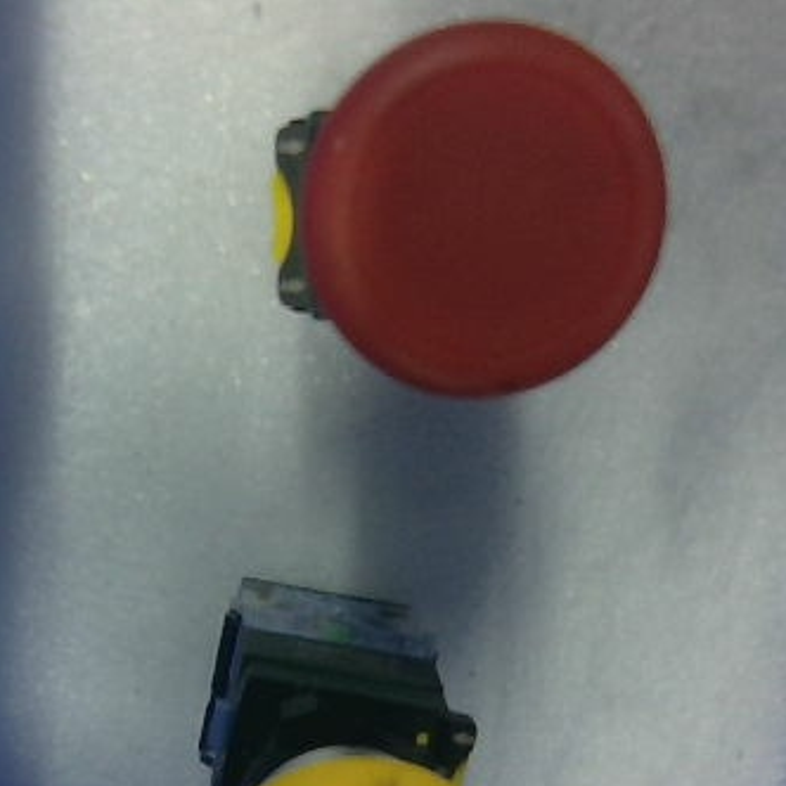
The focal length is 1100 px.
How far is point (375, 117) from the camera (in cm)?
10.9
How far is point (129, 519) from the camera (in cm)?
19.8
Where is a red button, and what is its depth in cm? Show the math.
Pixel: (484, 195)
Edge pixels: (484, 24), (484, 394)
Span in the image = 394 − 24 = 370 px
Physical span ≈ 3.7 cm
Depth = focal length × physical span / span in the image = 1100 × 3.7 / 370 = 11.0 cm
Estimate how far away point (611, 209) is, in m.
0.112
